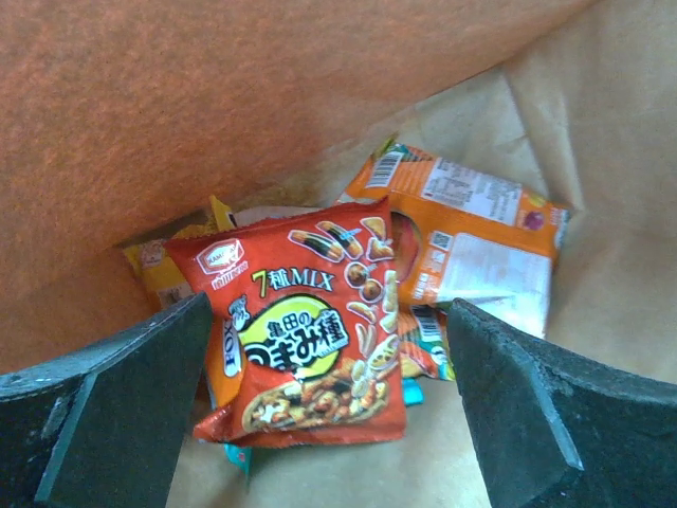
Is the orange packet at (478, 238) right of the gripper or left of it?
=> right
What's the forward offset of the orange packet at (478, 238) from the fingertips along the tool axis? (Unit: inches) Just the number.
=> 3.6
